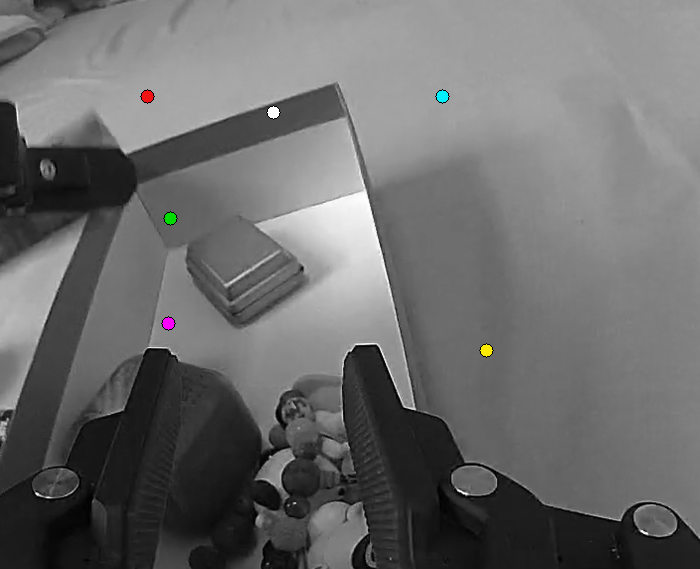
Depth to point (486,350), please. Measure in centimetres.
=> Roughly 23.3 centimetres
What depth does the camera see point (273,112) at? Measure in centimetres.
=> Roughly 30.0 centimetres
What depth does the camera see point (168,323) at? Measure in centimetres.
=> Roughly 29.4 centimetres
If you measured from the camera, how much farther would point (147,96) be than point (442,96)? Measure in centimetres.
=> Roughly 15.1 centimetres
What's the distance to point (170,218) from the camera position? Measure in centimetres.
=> Roughly 33.0 centimetres
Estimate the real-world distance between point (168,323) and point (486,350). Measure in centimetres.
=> Roughly 15.5 centimetres
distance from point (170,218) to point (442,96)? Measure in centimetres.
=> Roughly 19.8 centimetres
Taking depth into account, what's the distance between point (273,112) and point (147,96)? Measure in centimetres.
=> Roughly 30.6 centimetres
